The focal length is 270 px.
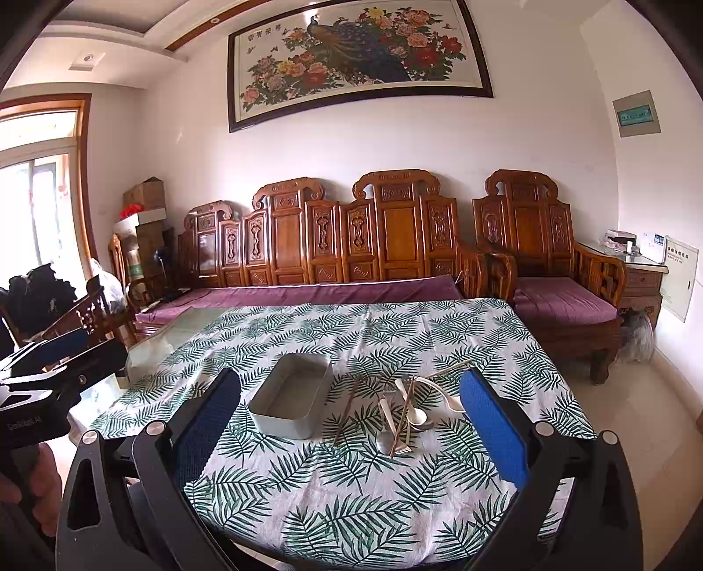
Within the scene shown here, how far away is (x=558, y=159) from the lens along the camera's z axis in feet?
3.938

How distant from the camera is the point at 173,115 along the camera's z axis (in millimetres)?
1598

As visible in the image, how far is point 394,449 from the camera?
1.256 feet

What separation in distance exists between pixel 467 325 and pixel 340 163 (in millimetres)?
1288

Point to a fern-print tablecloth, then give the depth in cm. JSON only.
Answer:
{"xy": [351, 483], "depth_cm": 33.7}

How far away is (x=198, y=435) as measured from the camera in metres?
0.075

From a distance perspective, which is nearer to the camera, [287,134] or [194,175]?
[287,134]

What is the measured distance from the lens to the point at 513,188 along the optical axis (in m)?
1.324

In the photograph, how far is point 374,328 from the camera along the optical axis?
0.807 m

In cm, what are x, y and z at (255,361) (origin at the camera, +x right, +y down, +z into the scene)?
(-25.5, 17.6, 68.7)

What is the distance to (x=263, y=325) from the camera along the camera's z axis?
89.8 centimetres

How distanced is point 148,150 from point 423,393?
2.883 meters

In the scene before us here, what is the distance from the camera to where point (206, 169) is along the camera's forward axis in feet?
5.667

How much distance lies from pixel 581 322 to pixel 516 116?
51.00 inches

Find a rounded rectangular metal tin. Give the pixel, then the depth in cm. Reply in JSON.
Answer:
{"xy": [291, 402], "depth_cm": 52.9}

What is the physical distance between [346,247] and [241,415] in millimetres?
1268

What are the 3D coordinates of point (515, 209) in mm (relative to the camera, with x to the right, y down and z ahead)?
(992, -524, 1346)

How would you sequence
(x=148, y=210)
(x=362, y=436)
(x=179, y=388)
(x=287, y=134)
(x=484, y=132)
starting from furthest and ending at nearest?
(x=148, y=210), (x=287, y=134), (x=484, y=132), (x=179, y=388), (x=362, y=436)

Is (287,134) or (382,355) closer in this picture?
(382,355)
